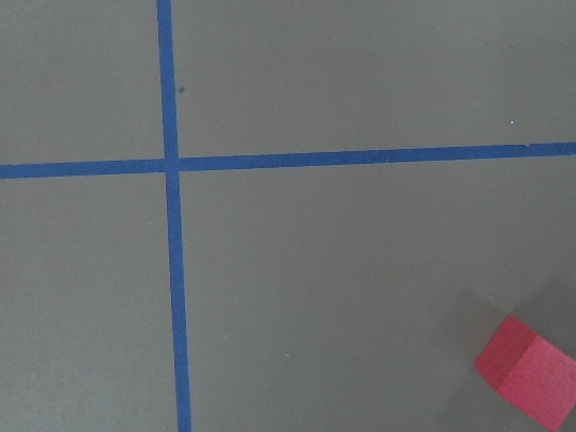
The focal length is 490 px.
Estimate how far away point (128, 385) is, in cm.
37.7
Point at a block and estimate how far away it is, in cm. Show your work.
Position in the image: (527, 370)
Endpoints: (510, 403), (552, 345)
Apparent span = √((552 − 510)² + (403 − 345)²) = 72 px
Physical span ≈ 4.9 cm
Distance from the camera = focal length × physical span ÷ apparent span = 490 × 4.9 ÷ 72 = 33.3 cm
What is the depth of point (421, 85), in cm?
38.5
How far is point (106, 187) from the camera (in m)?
0.375
